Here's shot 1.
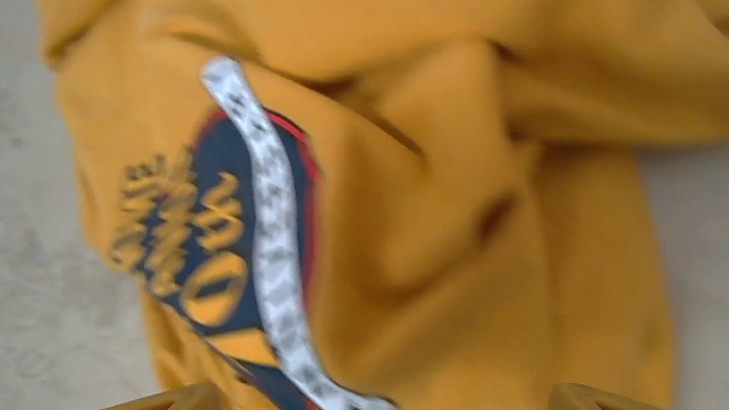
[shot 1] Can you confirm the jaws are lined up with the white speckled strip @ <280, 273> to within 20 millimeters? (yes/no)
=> no
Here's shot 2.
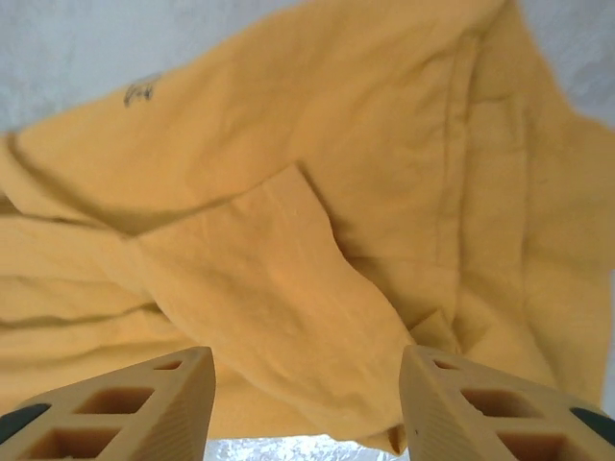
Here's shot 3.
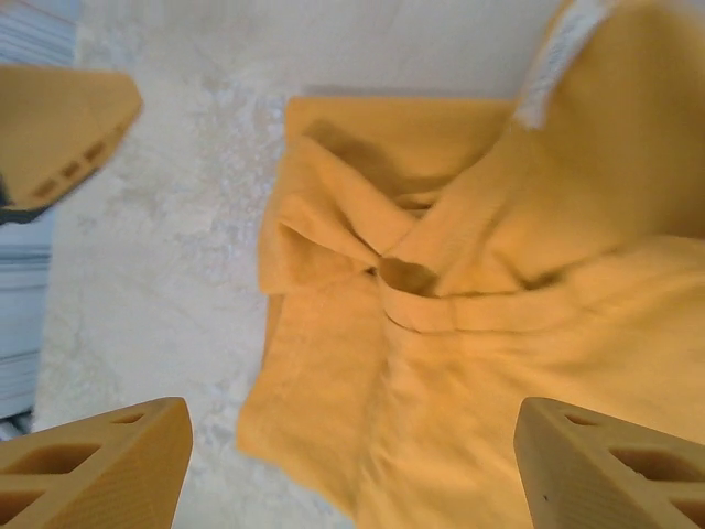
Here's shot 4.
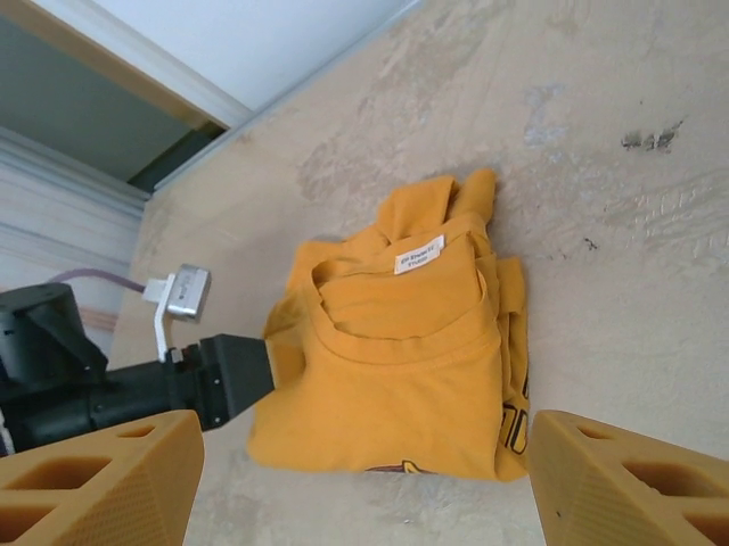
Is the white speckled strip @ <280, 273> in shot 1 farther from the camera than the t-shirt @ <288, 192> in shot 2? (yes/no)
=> no
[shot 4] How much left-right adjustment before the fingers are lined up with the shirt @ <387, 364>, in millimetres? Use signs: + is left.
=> -15
